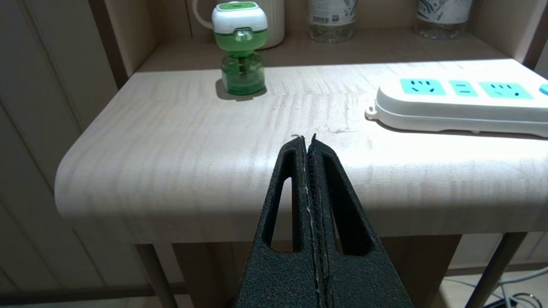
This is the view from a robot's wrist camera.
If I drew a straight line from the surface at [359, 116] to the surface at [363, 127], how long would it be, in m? 0.018
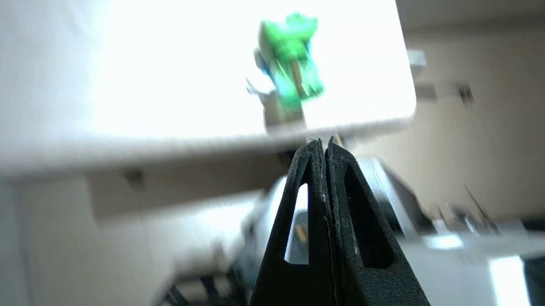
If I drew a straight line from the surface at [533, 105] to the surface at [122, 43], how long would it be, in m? 1.327
